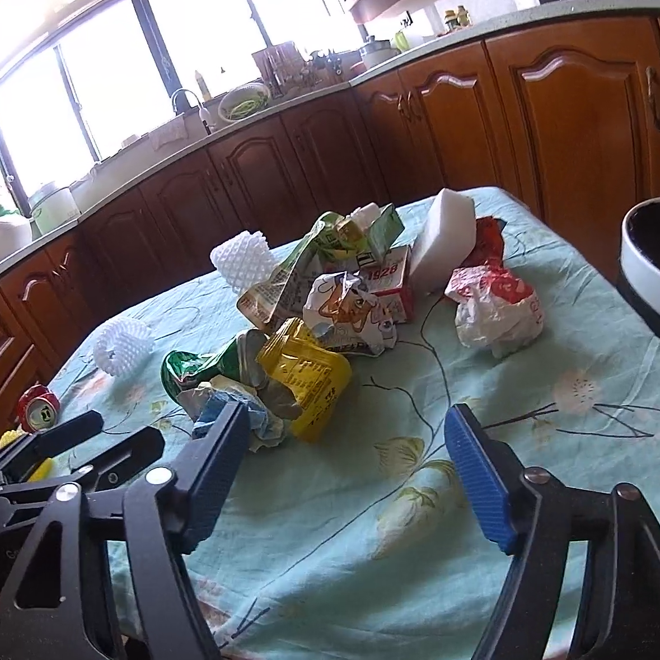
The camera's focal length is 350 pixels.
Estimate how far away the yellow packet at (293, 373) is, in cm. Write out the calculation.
True size: about 5.4 cm
Opposite edges: (263, 347), (332, 407)
Apparent size = sqrt((332 - 263)^2 + (407 - 347)^2) = 91 px
Depth = focal length * true size / apparent size = 350 * 5.4 / 91 = 20.8 cm
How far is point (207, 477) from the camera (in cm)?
8.0
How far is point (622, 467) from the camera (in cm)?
11.2
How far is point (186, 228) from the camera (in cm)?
138.8
